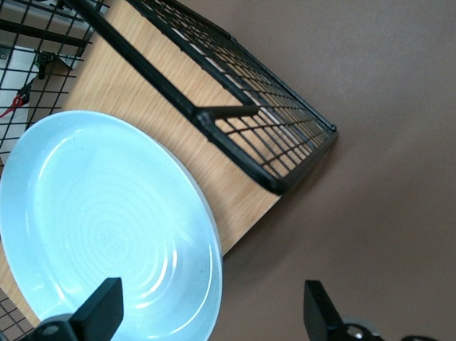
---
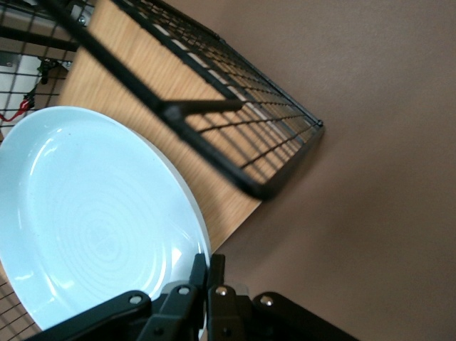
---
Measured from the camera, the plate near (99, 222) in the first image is 0.225 metres away.
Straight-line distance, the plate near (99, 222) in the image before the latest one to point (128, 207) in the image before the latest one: 0.032 metres.
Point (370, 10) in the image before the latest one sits 0.278 metres from the camera.
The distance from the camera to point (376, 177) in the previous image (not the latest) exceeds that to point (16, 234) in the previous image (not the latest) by 0.057 metres.
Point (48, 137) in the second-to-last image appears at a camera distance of 0.212 metres.
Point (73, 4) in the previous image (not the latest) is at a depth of 0.092 metres.
